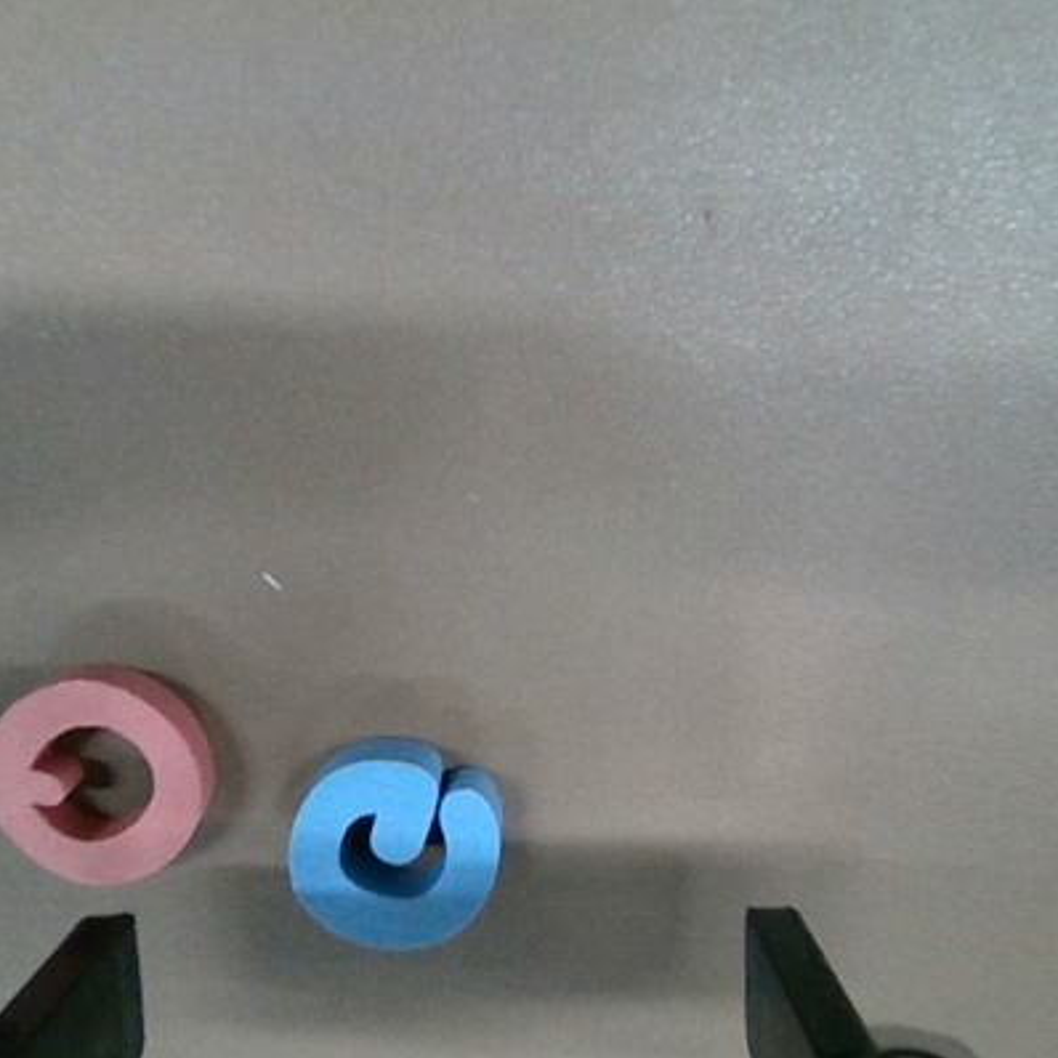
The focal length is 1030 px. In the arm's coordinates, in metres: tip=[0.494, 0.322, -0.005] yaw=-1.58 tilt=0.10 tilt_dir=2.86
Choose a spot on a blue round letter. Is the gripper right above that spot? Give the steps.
Blue round letter: at (400, 846)
Spot straight below the gripper: (443, 928)
Error right in the image ≈ -0.005 m
Error up in the image ≈ 0.020 m
Image right, in the arm's axes = (cos(yaw), sin(yaw)) = (cos(-1.58), sin(-1.58)) = (-0.009, -1.000)
Image up, in the arm's axes = (-sin(yaw), cos(yaw)) = (1.000, -0.009)
Move = error right × image right + error up × image up = -0.005 × (-0.009, -1.000) + 0.020 × (1.000, -0.009) = (0.020, 0.005) m
Goal = tip + move = (0.494, 0.322) + (0.020, 0.005) = (0.514, 0.327) m
Length of the move = √(0.020² + 0.005²) = 0.021 m
Lined up (within 0.02 m)? 0.021 ≥ 0.02, so no
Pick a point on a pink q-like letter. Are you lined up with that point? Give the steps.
Pink q-like letter: at (89, 772)
Spot straight below the gripper: (443, 928)
Error right in the image ≈ -0.053 m
Error up in the image ≈ 0.028 m
Image right, in the arm's axes = (cos(yaw), sin(yaw)) = (cos(-1.58), sin(-1.58)) = (-0.009, -1.000)
Image up, in the arm's axes = (-sin(yaw), cos(yaw)) = (1.000, -0.009)
Move = error right × image right + error up × image up = -0.053 × (-0.009, -1.000) + 0.028 × (1.000, -0.009) = (0.028, 0.053) m
Goal = tip + move = (0.494, 0.322) + (0.028, 0.053) = (0.522, 0.375) m
Length of the move = √(0.028² + 0.053²) = 0.060 m
Lined up (within 0.02 m)? 0.060 ≥ 0.02, so no
